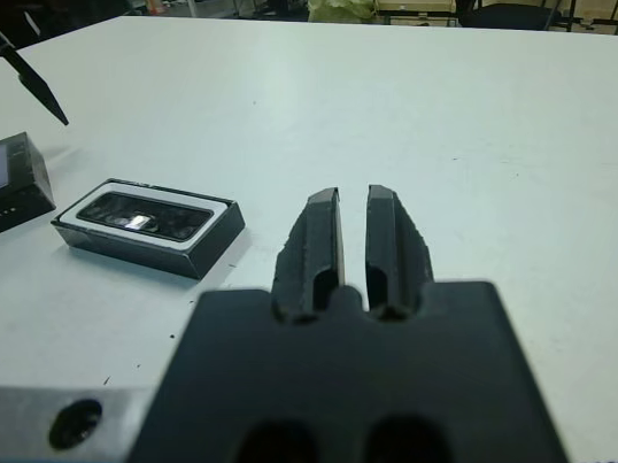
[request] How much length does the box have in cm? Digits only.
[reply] 11
